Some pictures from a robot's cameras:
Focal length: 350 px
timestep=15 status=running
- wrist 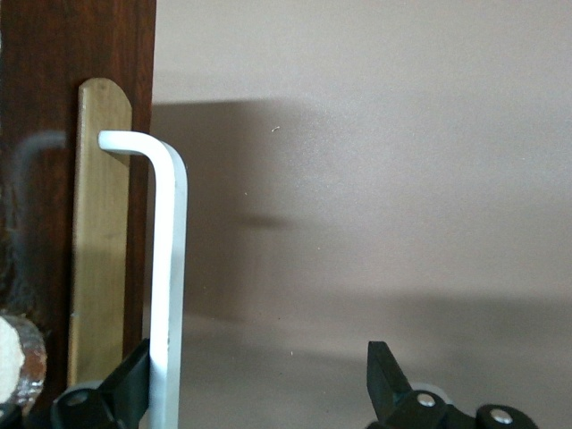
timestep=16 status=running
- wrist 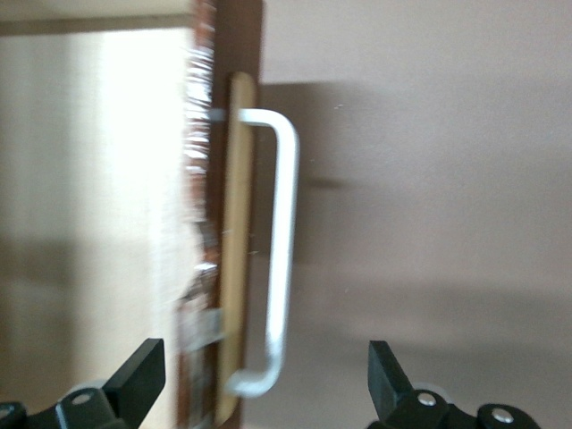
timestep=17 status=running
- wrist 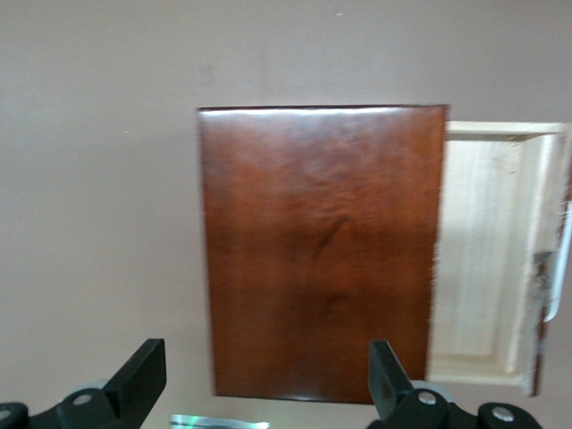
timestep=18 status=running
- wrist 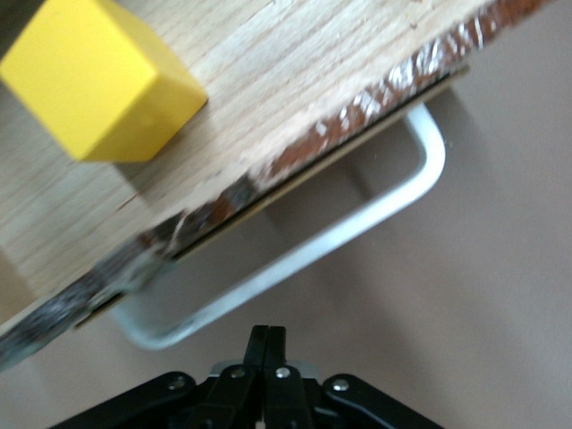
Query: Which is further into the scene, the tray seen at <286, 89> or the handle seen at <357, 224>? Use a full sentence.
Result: Of the tray seen at <286, 89> and the handle seen at <357, 224>, the one with the larger depth is the tray.
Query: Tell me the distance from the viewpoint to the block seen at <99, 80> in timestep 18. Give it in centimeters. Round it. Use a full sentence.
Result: The picture puts the block seen at <99, 80> in timestep 18 at a depth of 13 cm.
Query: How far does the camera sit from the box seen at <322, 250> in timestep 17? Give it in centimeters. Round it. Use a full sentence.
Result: Judging by eye, the box seen at <322, 250> in timestep 17 is 38 cm from the camera.
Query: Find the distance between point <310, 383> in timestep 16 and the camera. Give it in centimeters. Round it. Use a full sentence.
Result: The distance from the camera to point <310, 383> in timestep 16 is 35 cm.
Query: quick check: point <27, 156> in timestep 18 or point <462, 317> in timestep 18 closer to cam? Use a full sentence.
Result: Comparing point <27, 156> in timestep 18 and point <462, 317> in timestep 18, the smaller distance from the camera belongs to point <27, 156> in timestep 18.
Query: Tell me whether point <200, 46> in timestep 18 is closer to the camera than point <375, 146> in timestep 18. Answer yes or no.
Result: yes
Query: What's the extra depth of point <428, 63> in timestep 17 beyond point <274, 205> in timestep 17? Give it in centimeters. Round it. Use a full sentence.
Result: The distance from the camera to point <428, 63> in timestep 17 exceeds that to point <274, 205> in timestep 17 by 15 cm.
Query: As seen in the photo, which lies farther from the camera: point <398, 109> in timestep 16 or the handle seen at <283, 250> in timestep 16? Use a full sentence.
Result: Comparing point <398, 109> in timestep 16 with the handle seen at <283, 250> in timestep 16, the object at greater depth is point <398, 109> in timestep 16.
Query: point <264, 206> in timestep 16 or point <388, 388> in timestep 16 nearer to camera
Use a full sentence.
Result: Weighing point <264, 206> in timestep 16 against point <388, 388> in timestep 16 for camera distance, the nearer is point <388, 388> in timestep 16.
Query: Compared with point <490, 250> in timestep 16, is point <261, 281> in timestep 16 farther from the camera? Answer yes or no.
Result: yes
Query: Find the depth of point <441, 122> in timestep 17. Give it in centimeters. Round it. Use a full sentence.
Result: The estimated depth of point <441, 122> in timestep 17 from the camera is 34 cm.
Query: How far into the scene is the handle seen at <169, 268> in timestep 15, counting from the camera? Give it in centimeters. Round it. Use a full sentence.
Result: The estimated depth of the handle seen at <169, 268> in timestep 15 from the camera is 13 cm.
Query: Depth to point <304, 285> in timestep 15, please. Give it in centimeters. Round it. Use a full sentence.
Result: Judging by eye, point <304, 285> in timestep 15 is 27 cm from the camera.
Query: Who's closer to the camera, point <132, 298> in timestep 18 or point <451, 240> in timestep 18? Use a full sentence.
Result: Between point <132, 298> in timestep 18 and point <451, 240> in timestep 18, the one closer to the camera is point <132, 298> in timestep 18.
